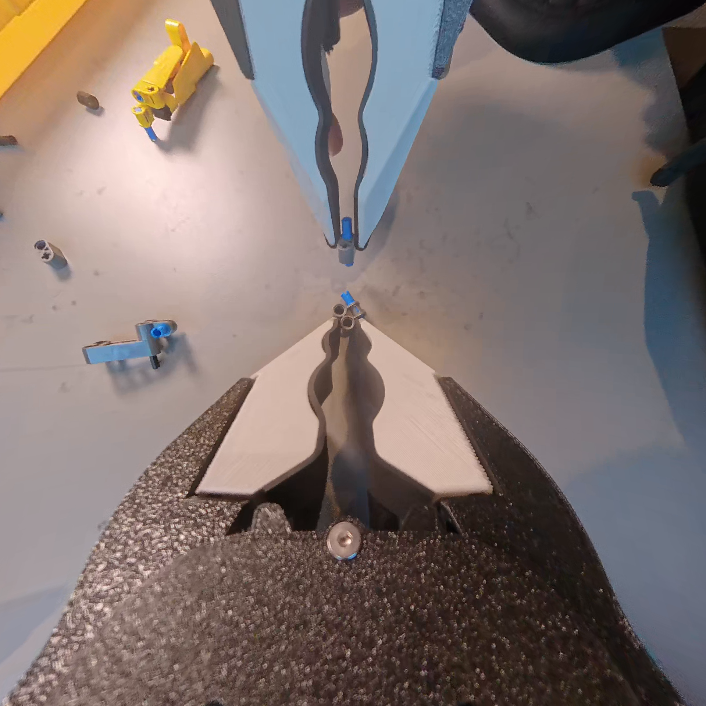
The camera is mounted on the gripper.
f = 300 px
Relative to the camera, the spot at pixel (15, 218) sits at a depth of 173 mm.
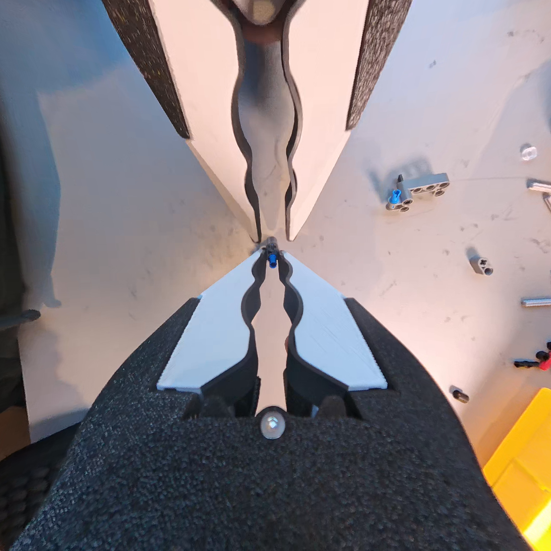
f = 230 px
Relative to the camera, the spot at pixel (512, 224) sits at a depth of 172 mm.
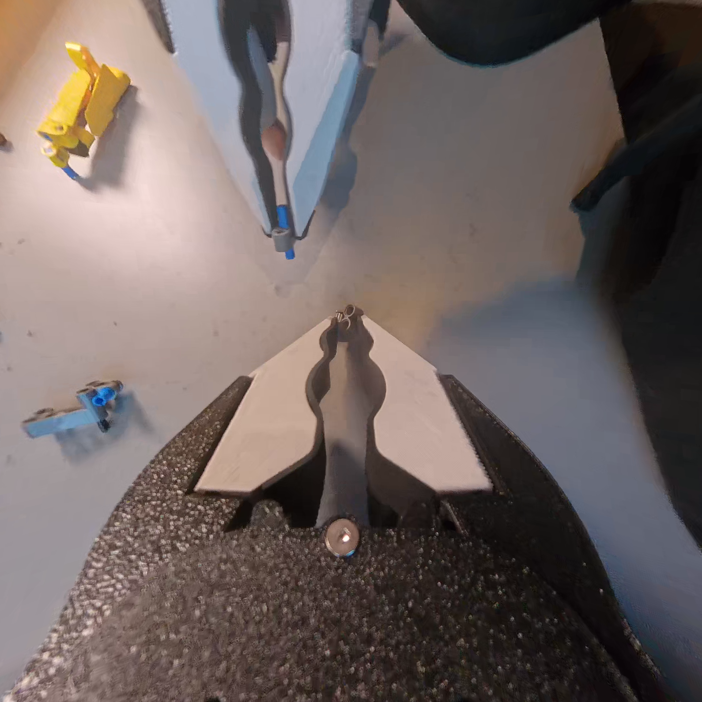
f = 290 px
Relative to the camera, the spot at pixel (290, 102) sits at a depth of 103 mm.
